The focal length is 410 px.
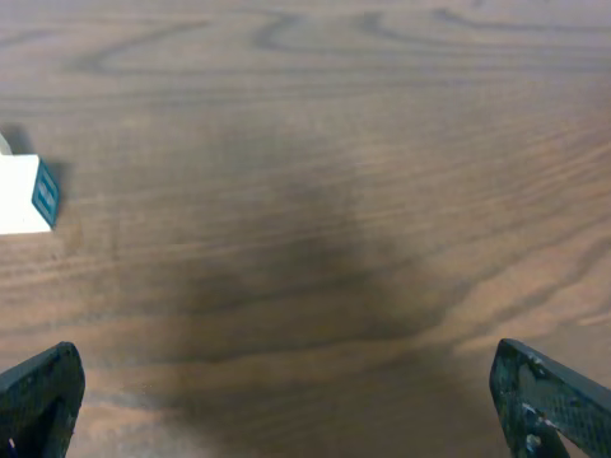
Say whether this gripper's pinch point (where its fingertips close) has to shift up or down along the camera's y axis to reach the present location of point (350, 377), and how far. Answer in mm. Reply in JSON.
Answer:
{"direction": "down", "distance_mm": 40}

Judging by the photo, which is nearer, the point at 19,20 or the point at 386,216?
the point at 386,216

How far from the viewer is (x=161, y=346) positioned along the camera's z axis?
0.659ft

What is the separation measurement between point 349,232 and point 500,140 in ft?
0.48

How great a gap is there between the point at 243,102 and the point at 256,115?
15 millimetres

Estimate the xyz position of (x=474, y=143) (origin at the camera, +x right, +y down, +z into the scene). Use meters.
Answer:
(0.120, -0.062, 0.303)

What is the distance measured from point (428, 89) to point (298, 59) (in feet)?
0.34

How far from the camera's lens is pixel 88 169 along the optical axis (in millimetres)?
246

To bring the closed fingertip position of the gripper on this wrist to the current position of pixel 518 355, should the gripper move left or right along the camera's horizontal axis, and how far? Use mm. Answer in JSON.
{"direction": "right", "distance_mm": 51}

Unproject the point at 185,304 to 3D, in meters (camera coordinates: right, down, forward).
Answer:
(-0.063, 0.040, 0.213)

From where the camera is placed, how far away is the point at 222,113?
28.3 cm

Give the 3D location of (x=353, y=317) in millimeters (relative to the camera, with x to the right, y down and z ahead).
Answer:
(25, 47, 223)

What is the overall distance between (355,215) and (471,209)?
0.254 ft

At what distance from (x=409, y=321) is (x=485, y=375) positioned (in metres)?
0.05

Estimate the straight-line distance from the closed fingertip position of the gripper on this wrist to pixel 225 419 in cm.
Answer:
11.3

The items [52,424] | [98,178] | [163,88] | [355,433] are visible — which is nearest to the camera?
[52,424]

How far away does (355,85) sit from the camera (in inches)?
12.45

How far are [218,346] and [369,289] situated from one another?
3.46 inches

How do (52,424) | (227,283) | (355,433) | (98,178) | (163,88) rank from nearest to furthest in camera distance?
(52,424)
(355,433)
(227,283)
(98,178)
(163,88)

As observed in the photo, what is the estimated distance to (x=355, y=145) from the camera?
286 millimetres

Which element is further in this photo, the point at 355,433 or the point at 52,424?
the point at 355,433

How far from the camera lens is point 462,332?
22.9 cm

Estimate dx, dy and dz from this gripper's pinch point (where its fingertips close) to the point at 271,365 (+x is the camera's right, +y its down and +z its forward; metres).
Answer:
(-0.011, 0.034, 0.110)

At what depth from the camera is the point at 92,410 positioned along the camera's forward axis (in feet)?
0.60

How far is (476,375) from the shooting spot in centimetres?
21.8

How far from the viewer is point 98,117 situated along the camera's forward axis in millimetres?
267

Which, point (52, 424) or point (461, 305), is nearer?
point (52, 424)
